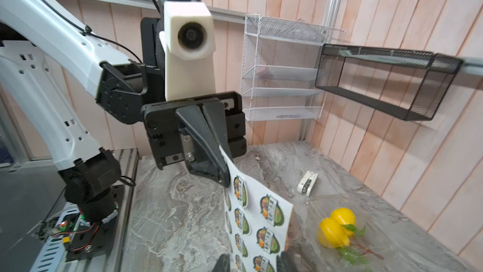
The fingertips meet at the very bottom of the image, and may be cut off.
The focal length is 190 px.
fingertip plane to the sticker sheet at (258, 211) = 31 mm
vertical aim offset for the sticker sheet at (258, 211), gripper frame = Up by 3 mm
remaining stroke from fingertips to the small sticker at (267, 242) = 23 mm
the small sticker at (267, 242) left-right offset relative to the gripper = Right by 7 mm
